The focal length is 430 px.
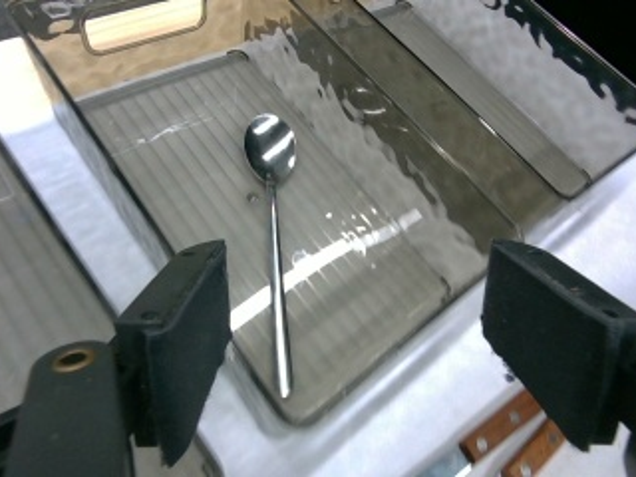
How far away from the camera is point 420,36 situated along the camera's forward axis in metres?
0.424

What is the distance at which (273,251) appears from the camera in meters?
0.271

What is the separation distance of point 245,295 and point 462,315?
14.0 centimetres

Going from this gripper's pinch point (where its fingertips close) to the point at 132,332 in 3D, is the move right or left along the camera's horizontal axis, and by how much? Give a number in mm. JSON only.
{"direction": "left", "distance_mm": 40}

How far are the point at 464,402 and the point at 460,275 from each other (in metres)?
0.076

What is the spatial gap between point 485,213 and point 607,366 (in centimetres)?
17.6

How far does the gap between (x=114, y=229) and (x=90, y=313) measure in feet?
0.173

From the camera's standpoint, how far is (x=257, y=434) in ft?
0.729

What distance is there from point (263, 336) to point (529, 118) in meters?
0.312

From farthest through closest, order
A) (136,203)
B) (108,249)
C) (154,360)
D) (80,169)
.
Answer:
(80,169) → (108,249) → (136,203) → (154,360)

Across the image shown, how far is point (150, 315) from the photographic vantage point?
0.071 meters

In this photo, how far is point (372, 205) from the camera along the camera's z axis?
12.00 inches

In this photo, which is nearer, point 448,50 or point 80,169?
point 80,169

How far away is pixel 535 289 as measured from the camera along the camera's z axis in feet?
0.268

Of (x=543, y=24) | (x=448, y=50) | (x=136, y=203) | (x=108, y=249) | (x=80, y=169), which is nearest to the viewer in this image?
(x=136, y=203)

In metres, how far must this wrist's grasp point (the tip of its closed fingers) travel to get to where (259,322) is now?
0.149

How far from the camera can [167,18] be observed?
30.1 cm

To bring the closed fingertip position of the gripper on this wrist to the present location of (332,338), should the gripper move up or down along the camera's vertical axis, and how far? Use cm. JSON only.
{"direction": "down", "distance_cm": 5.1}

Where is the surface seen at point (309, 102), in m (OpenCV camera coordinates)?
(-0.006, -0.099, 0.315)

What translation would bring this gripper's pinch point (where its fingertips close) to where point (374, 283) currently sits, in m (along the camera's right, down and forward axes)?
(0.025, 0.021, 0.163)

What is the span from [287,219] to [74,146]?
0.476ft

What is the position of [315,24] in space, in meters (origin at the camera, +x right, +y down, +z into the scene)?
(-0.002, -0.137, 0.276)

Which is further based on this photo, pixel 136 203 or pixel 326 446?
pixel 326 446

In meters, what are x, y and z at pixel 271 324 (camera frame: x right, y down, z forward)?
(-0.027, 0.050, 0.250)

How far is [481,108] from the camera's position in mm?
384

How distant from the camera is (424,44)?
1.373 feet
